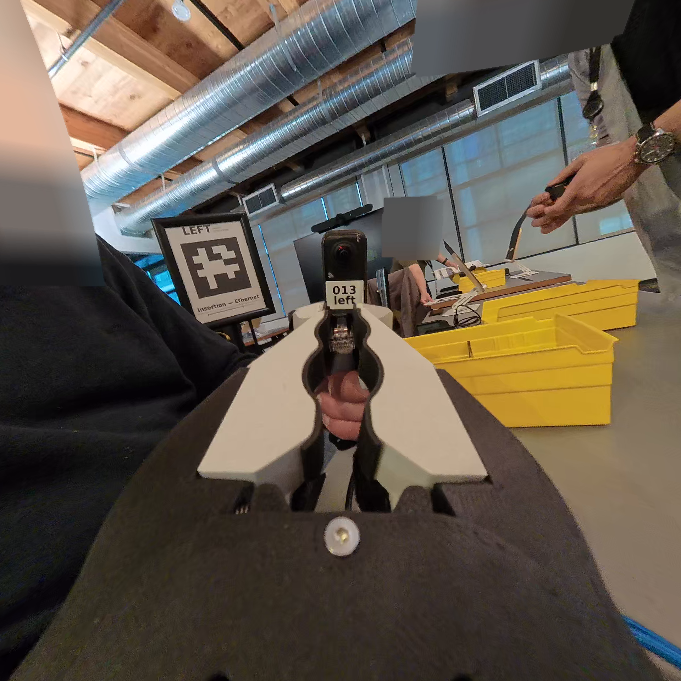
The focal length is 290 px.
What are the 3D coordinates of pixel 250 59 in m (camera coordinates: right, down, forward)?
(-0.746, -2.332, 2.370)

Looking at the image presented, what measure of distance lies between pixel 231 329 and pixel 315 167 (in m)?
5.00

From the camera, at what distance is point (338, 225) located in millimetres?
3937

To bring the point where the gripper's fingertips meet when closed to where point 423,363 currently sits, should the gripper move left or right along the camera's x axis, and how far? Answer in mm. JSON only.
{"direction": "right", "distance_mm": 28}

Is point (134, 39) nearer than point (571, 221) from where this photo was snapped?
Yes

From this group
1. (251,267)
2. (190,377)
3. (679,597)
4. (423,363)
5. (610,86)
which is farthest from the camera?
(251,267)

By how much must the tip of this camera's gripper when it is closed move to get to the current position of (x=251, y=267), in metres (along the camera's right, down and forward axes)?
(-0.269, -0.204, 0.710)

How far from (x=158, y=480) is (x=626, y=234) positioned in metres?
5.80

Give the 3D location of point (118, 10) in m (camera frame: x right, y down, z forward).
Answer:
(-1.752, -2.600, 2.253)

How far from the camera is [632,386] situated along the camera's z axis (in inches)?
15.44

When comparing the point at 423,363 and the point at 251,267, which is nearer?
the point at 423,363

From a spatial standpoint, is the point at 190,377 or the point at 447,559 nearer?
the point at 447,559

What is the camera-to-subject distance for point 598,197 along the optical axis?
46.7 centimetres

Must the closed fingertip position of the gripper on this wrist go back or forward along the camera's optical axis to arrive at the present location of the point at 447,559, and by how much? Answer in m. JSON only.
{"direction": "back", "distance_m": 0.106}

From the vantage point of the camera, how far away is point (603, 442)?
11.98 inches

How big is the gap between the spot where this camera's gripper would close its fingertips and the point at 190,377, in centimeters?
34.3

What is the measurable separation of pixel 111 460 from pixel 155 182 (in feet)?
17.85

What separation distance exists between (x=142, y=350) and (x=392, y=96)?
370.5 cm

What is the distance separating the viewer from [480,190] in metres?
4.50

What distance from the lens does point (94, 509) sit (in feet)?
0.73

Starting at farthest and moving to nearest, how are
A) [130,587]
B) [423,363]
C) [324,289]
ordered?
[324,289], [423,363], [130,587]

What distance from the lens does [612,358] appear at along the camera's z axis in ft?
0.99

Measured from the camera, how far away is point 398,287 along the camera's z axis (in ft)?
6.85

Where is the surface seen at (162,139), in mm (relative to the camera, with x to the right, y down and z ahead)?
(-1810, -2041, 2902)

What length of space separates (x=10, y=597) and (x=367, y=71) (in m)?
3.74

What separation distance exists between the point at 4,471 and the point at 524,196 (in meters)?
5.59

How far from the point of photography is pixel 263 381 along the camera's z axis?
0.291 ft
